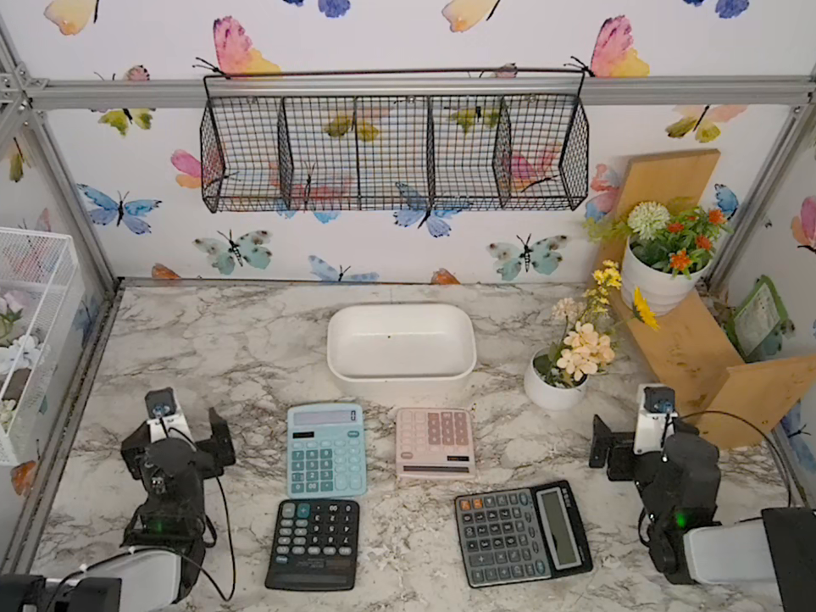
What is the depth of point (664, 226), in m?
1.002
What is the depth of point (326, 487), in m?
0.952
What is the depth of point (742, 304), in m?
1.186
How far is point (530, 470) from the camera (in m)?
0.980
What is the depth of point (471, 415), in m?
1.042
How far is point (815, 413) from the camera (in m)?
1.036
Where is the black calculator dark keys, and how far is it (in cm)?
(312, 544), 88.4 cm
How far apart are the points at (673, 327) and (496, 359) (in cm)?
29.8
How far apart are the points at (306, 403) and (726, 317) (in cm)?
81.8
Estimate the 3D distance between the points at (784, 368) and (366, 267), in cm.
71.3
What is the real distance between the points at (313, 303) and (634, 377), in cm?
59.1
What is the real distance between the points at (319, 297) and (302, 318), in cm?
6.7
